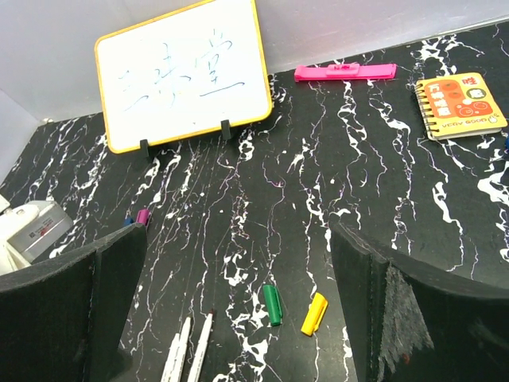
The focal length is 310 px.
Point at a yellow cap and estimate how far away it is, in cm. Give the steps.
Position in the image: (314, 314)
Opposite edges: (306, 335), (322, 295)
Apparent span = √((322 − 306)² + (335 − 295)²) = 43 px
Actual span ≈ 4.2 cm
Depth = focal length × actual span / apparent span = 310 × 4.2 / 43 = 30.3 cm
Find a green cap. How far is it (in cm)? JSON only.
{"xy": [272, 304], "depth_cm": 33.3}
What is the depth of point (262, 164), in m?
0.46
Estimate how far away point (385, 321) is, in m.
0.09
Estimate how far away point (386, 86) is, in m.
0.47
